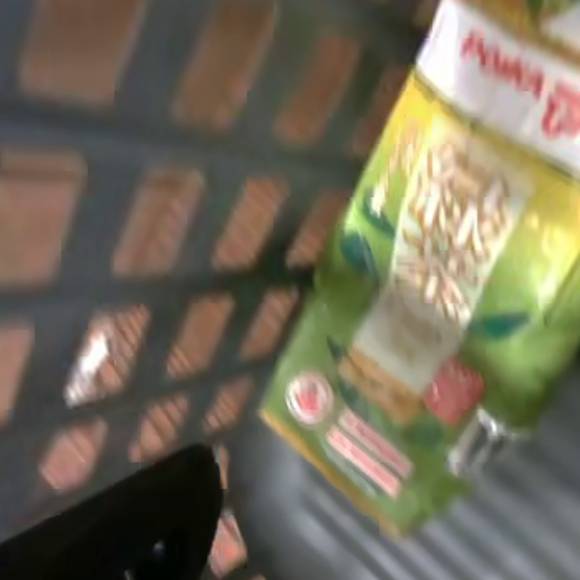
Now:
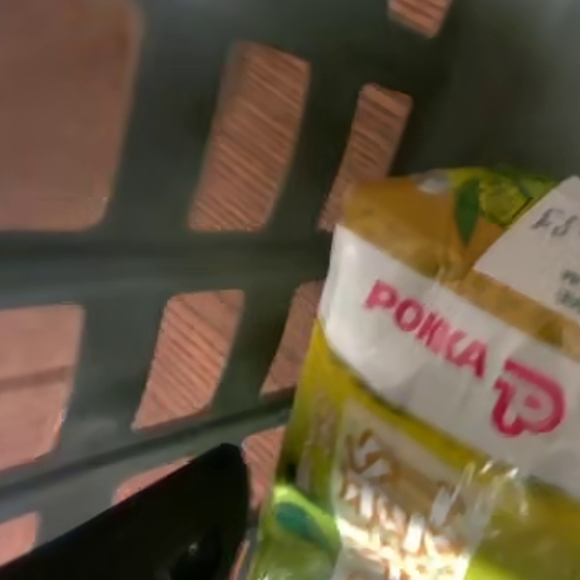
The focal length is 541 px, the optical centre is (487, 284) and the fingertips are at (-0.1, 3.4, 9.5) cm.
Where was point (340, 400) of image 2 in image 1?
[427, 125]
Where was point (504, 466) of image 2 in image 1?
[544, 158]
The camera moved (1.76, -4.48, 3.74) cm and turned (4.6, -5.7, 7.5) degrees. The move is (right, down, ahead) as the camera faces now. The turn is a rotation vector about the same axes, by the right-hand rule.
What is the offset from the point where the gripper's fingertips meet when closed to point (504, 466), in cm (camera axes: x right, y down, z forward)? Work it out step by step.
Same point in image 1: (544, 158)
Lens distortion: small
Corrected for the turn = (544, 158) rotated by (-4.6, 5.7, -7.5) degrees = (583, 192)
Parallax in y = 192 − 466 = -274 px
Pixels from centre = 192 − 284 = -92 px
Depth = (focal length × move down − pixels from centre × move ahead) ÷ parallax = (541 × (-4.48) − (-92) × 3.74) ÷ (-274) = (-2423.68 − (-344.08)) ÷ (-274) = -2079.6 ÷ (-274) = 7.6 cm
Right of the camera = (x − centre x) × depth ÷ focal length = (504 − 487) × 7.6 ÷ 541 = 0.2 cm
Down from the camera = (y − centre y) × depth ÷ focal length = (466 − 284) × 7.6 ÷ 541 = 2.6 cm
From the fingertips = (right, down, depth) − fingertips = (0.2, 2.6, 7.6) − (-0.1, 3.4, 9.5) = (0.3, -0.8, -1.9) cm
Between the fingers? maybe
